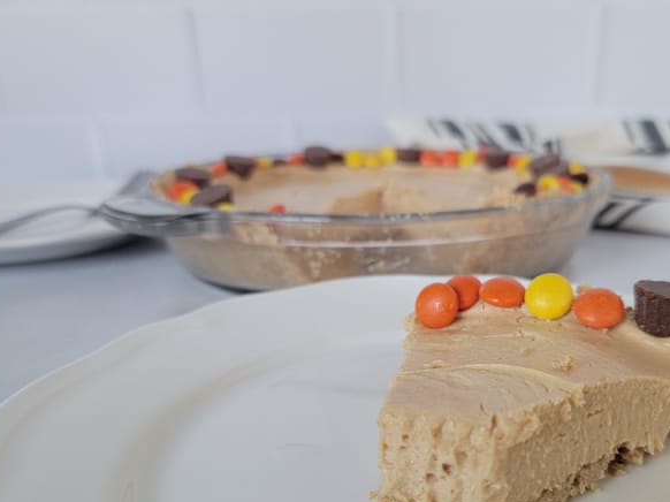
What is the longest dimension of the glass pie dish? I need it in millimeters. Just the number. Answer: 245
Along the viewing direction, how far away is the glass pie dish? I need it in millimeters. Just the number. Answer: 529
